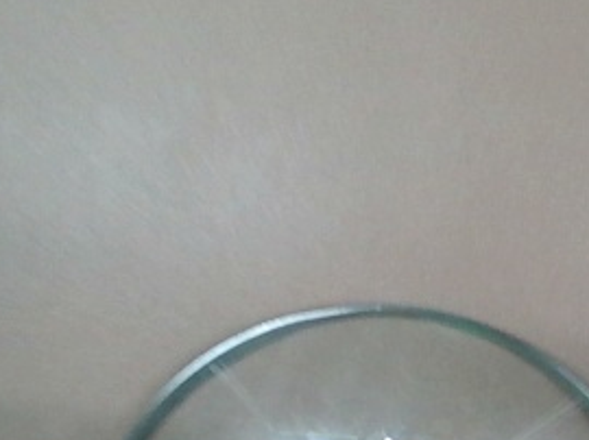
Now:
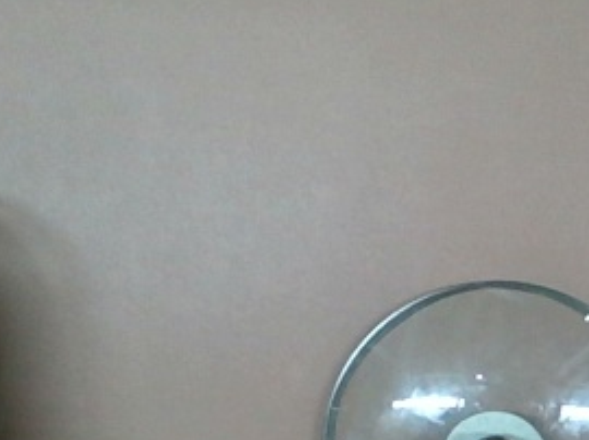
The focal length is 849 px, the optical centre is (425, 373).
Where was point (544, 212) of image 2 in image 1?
[486, 191]
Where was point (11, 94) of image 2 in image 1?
out of view
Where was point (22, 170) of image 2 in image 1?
out of view
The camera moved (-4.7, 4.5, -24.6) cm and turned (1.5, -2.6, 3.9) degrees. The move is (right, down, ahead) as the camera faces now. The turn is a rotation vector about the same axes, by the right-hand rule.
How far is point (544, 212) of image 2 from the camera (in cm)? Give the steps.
In image 1: (486, 191)
Lens distortion: small
Without the rotation = (486, 191) rotated by (-1.5, 2.6, -3.9) degrees = (513, 208)
Disparity in x = 513 - 544 = -31 px
Pixels from centre = 513 - 425 = 88 px
Depth = (focal length * move right - pixels from centre * move ahead) / disparity = (849 * (-4.7) - 88 * (-24.6)) / (-31) = (-3990.3 - (-2164.8)) / (-31) = -1825.5 / (-31) = 58.9 cm
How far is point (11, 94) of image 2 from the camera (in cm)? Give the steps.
In image 1: out of view, so can't triangulate
Estimated depth: about 58.7 cm
